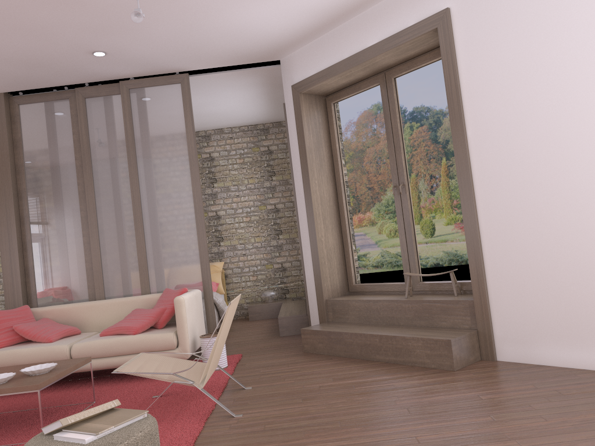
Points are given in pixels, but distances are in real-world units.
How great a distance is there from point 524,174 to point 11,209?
534 centimetres

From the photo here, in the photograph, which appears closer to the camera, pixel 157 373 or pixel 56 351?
pixel 157 373

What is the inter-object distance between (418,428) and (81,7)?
4040 millimetres

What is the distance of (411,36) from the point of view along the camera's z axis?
4497 millimetres

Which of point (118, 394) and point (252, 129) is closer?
point (118, 394)

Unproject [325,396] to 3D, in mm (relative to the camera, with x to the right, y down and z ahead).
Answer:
(196, 1236, 3661)

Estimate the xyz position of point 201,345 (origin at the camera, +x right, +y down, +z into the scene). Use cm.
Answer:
(-91, 116, 490)

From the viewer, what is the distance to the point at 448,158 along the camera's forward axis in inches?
187

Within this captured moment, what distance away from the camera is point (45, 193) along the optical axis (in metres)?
5.99

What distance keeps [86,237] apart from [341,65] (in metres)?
3.46

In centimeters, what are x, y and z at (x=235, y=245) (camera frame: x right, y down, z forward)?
(-105, 38, 869)

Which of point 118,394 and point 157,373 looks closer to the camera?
point 157,373

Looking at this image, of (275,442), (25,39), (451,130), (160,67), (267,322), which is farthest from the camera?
(267,322)

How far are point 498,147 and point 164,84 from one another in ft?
12.5

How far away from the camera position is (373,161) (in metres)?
5.43

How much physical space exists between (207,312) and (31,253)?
7.07ft

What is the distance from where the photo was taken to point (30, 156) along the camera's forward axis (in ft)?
19.7

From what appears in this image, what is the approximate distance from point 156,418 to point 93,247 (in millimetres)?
2910

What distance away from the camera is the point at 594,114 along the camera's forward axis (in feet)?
11.3

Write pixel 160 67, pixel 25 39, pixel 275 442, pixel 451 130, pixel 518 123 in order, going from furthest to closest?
1. pixel 160 67
2. pixel 25 39
3. pixel 451 130
4. pixel 518 123
5. pixel 275 442

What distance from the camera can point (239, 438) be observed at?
3.03 meters

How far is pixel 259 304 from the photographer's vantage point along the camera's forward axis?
8227mm

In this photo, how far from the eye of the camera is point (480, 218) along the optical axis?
4127mm
